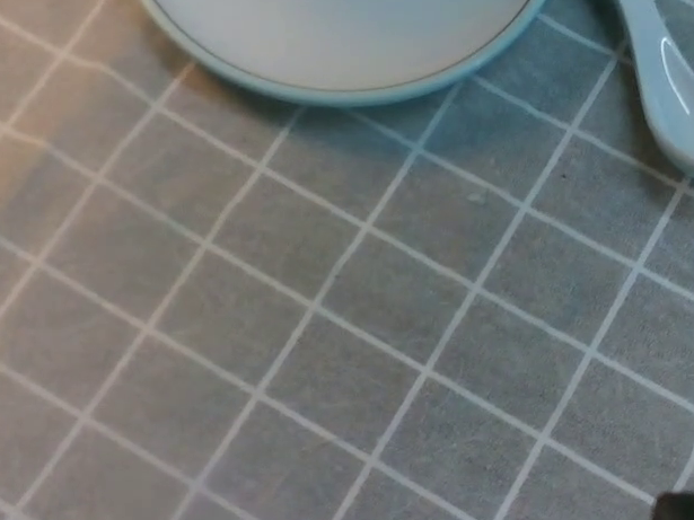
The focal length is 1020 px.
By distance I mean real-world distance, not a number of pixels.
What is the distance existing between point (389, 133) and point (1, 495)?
197 mm

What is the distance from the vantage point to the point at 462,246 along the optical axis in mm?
391

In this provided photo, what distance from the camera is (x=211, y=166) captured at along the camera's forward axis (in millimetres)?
404

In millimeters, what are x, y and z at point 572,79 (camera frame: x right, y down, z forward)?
(92, -73, 417)

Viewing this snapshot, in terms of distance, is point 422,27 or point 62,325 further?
point 422,27

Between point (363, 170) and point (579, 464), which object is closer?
point (579, 464)

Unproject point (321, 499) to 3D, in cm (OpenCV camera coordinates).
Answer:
(-0.9, 8.4, 35.8)

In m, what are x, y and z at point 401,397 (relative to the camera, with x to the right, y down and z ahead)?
(0.020, 0.050, 0.371)

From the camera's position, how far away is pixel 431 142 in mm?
407

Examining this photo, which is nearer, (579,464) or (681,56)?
(579,464)

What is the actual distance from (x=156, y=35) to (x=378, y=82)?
97 millimetres

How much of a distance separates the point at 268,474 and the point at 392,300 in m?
0.079

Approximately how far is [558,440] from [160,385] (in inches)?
5.72

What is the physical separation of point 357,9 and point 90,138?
0.385 feet

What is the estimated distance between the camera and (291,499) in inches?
14.11

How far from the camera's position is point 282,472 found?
36.2 cm

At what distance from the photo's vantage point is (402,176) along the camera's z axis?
403 mm

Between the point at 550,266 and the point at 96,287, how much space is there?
171 millimetres

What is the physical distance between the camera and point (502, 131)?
0.409 metres

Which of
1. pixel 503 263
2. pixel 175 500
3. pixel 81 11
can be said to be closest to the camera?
pixel 175 500

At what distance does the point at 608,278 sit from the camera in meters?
0.386

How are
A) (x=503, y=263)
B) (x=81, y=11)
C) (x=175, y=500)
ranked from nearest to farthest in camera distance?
(x=175, y=500) < (x=503, y=263) < (x=81, y=11)

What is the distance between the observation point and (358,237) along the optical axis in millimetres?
393
